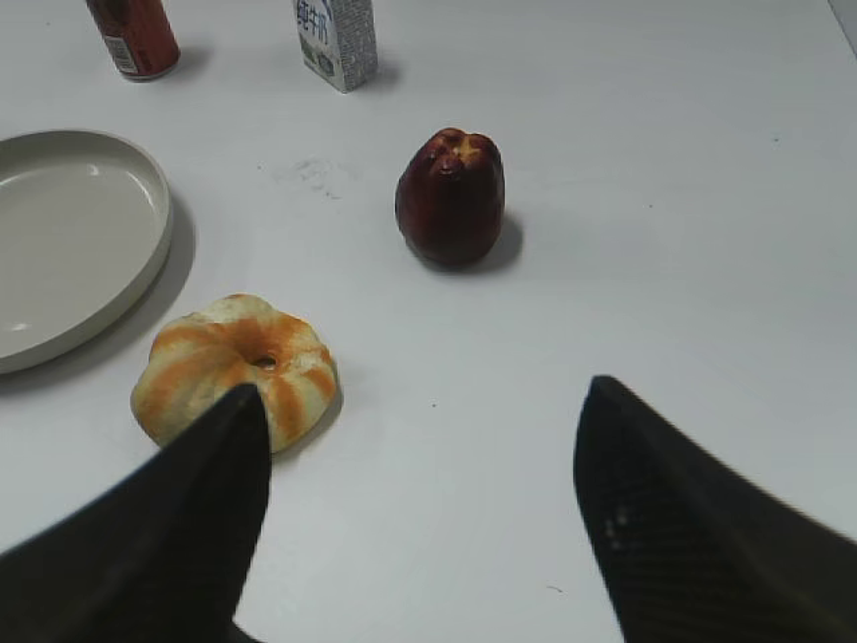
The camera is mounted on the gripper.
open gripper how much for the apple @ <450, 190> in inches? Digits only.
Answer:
2.7
